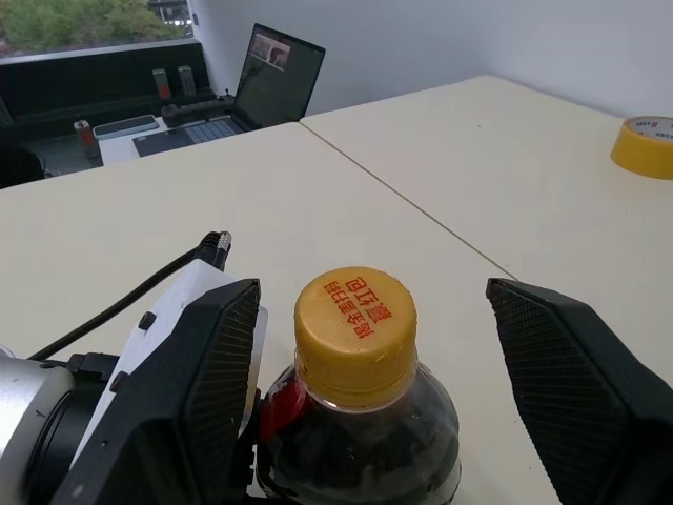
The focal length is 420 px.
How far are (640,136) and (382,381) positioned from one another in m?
0.496

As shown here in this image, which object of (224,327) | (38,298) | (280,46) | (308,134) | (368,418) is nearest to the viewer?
(224,327)

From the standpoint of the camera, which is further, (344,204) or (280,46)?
(280,46)

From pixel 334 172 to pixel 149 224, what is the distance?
205 mm

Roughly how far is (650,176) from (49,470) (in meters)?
0.558

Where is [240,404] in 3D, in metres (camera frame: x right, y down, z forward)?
(-0.018, 0.031, 0.082)

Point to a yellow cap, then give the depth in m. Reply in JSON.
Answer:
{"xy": [357, 331], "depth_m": 0.088}

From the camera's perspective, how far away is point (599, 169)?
0.456m

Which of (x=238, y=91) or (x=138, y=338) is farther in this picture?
(x=238, y=91)

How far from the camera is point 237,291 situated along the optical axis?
0.282 feet

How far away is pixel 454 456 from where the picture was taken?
0.121 m

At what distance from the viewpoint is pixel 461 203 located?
410 mm

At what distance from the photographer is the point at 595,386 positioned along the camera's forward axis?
6.4cm

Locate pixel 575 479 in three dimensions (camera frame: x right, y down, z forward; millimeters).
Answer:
(42, 39, 70)

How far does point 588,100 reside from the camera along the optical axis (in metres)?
0.609

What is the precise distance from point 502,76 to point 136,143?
2.440 ft

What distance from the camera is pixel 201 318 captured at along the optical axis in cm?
7.5

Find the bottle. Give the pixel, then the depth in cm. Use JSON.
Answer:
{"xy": [359, 421], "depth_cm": 10.0}

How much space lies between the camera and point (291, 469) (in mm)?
108
